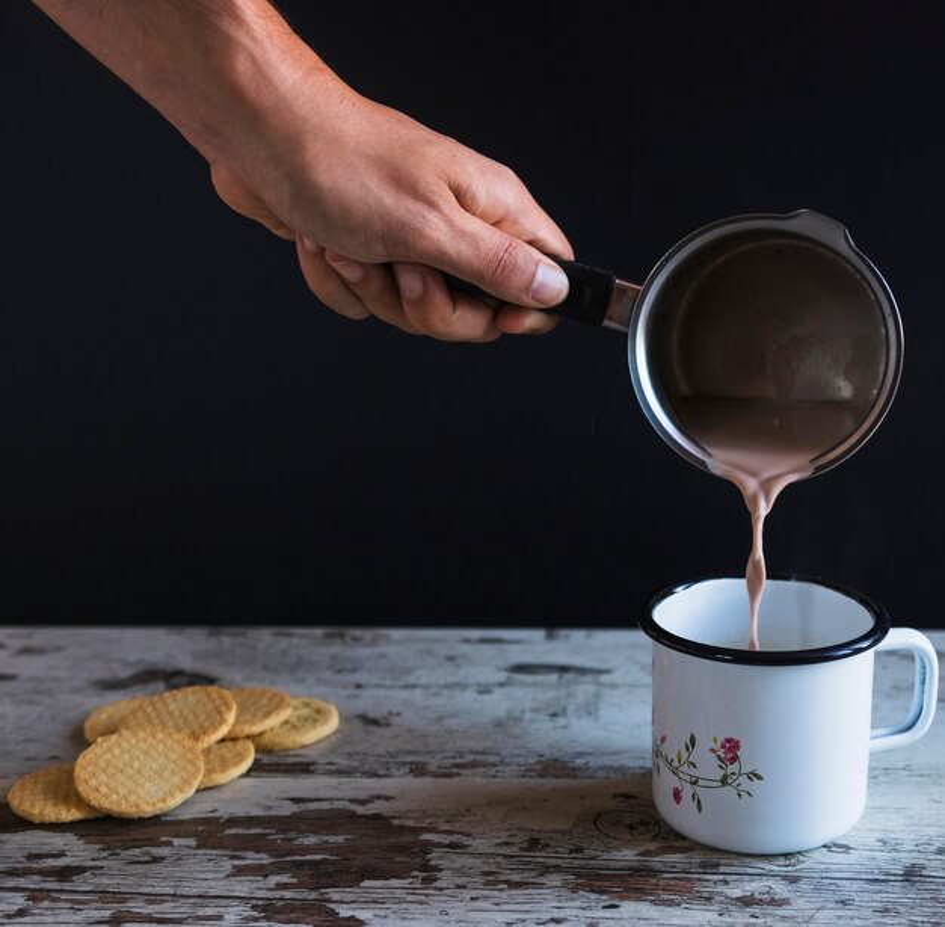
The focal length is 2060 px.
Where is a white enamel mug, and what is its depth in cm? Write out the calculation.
Position in the image: (773, 710)
Endpoints: (698, 840), (843, 589)
Apparent size = √((843 - 698)² + (840 - 589)²) = 290 px
Physical size ≈ 10.6 cm
Distance = focal length × physical size / apparent size = 2060 × 10.6 / 290 = 75.3 cm
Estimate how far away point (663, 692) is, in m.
0.769
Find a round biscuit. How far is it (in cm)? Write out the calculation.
Position in the image: (139, 772)
Endpoints: (76, 781), (203, 763)
Apparent size = √((203 - 76)² + (781 - 763)²) = 128 px
Physical size ≈ 5.0 cm
Distance = focal length × physical size / apparent size = 2060 × 5.0 / 128 = 80.5 cm
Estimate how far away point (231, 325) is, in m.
1.047
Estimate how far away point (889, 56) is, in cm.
98.5
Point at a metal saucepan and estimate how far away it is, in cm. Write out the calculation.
Position in the image: (754, 328)
Endpoints: (450, 283), (898, 346)
Apparent size = √((898 - 450)² + (346 - 283)²) = 452 px
Physical size ≈ 17.3 cm
Distance = focal length × physical size / apparent size = 2060 × 17.3 / 452 = 78.8 cm
